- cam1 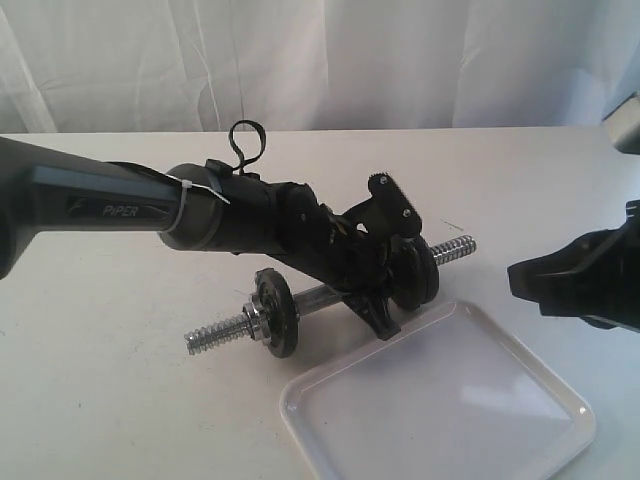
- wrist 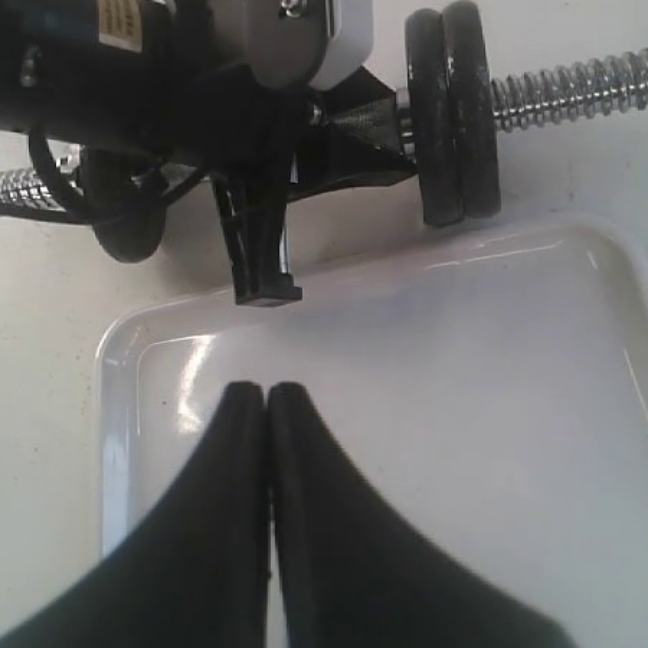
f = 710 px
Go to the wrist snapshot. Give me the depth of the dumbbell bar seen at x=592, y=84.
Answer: 11.4 in.
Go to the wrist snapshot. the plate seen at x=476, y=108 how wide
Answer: 0.5 in.
